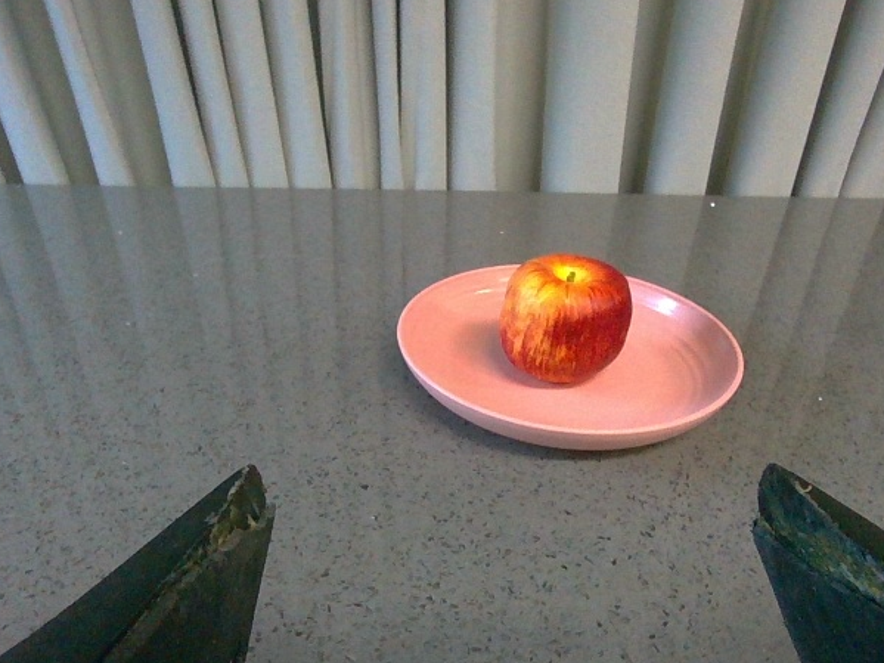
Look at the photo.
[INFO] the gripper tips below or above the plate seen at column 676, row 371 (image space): below
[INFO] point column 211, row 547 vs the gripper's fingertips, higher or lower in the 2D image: lower
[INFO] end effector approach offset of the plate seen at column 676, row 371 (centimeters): 21.3
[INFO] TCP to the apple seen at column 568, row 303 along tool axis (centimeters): 18.9
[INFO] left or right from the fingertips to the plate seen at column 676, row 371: right
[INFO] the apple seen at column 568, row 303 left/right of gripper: right
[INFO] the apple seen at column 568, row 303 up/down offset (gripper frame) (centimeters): 5.8 down
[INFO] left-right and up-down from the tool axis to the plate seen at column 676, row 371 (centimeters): 12.5 right, then 11.3 down
